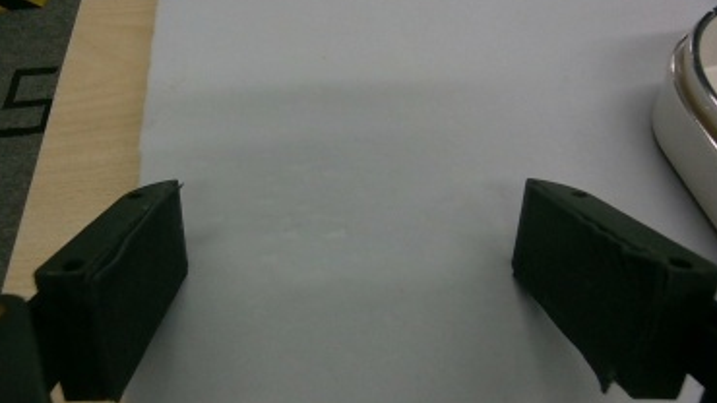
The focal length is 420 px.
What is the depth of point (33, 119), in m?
0.927
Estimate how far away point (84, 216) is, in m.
0.128
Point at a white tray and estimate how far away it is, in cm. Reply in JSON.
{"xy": [692, 123], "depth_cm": 10.0}
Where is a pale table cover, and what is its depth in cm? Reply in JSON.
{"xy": [343, 57], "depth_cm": 13.7}
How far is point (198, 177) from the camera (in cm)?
11.6
